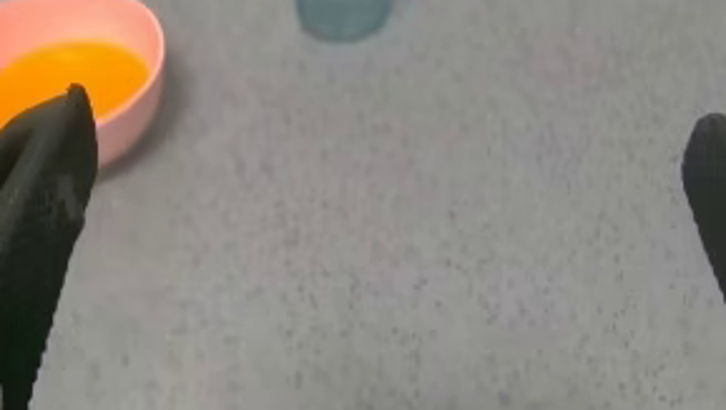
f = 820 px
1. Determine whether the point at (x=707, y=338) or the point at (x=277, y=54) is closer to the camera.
point at (x=707, y=338)
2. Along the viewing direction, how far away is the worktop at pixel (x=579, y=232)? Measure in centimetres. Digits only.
52
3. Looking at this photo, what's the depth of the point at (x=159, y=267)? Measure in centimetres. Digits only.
49
